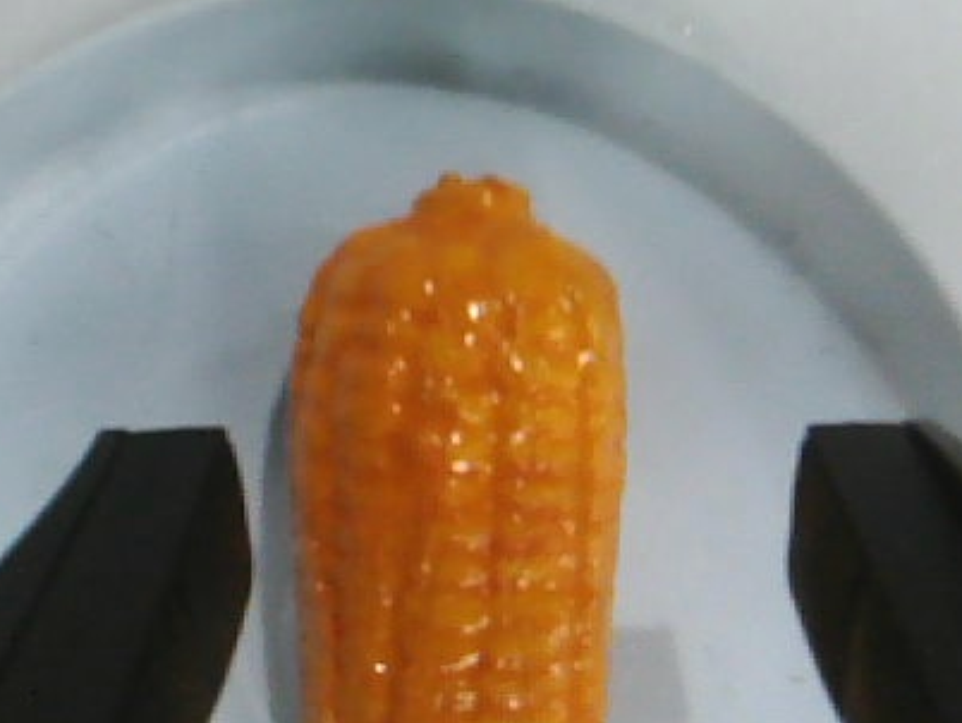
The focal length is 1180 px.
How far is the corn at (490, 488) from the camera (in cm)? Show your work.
Real size ≈ 4.0 cm
Edge pixels: (295, 488), (620, 488)
Apparent size = 620 - 295 = 325 px
Depth = focal length * real size / apparent size = 1180 * 4.0 / 325 = 14.5 cm
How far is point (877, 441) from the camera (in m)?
0.107
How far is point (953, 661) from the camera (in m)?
0.081
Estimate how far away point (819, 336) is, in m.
0.183
